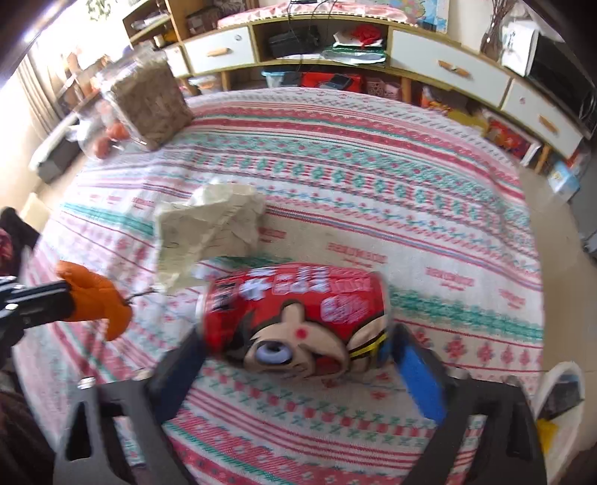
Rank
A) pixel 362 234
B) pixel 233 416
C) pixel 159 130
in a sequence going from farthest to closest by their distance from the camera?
pixel 159 130, pixel 362 234, pixel 233 416

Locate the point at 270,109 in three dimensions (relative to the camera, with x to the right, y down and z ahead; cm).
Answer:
(-3.5, -18.3, 23.0)

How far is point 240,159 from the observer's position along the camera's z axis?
19.5 cm

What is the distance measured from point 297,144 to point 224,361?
0.622ft

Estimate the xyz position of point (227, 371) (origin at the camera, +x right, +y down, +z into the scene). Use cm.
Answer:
(-4.2, 6.4, 11.9)

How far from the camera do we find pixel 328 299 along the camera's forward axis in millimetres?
88

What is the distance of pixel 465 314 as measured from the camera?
11.9cm

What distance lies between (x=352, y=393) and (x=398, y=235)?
0.105 meters

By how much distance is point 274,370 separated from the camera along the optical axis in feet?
0.288

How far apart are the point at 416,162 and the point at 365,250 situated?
0.109 meters

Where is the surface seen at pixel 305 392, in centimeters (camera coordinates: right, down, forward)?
(0.3, 7.1, 11.1)

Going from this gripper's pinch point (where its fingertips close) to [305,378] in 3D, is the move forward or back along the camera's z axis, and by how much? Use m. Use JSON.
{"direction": "back", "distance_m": 0.036}

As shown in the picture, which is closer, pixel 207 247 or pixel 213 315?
pixel 213 315

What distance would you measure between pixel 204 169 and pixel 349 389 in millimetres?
215

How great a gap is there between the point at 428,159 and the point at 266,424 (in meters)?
0.245

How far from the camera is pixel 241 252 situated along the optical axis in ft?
0.437

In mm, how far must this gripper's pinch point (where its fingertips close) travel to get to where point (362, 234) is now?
72

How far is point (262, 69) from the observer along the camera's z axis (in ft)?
2.480

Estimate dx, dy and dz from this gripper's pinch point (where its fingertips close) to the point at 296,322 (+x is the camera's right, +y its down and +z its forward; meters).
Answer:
(-0.002, -0.014, -0.045)

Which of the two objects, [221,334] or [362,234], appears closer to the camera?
[221,334]

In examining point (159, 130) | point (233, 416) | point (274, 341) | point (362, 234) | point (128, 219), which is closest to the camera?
point (274, 341)

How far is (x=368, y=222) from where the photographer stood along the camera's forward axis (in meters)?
0.154

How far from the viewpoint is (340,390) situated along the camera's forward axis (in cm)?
11.0

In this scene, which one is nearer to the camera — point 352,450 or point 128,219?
point 352,450

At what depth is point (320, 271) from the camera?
0.329ft

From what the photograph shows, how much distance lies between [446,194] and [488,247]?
56 mm

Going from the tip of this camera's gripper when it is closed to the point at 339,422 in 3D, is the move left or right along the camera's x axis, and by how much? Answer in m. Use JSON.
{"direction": "right", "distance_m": 0.020}
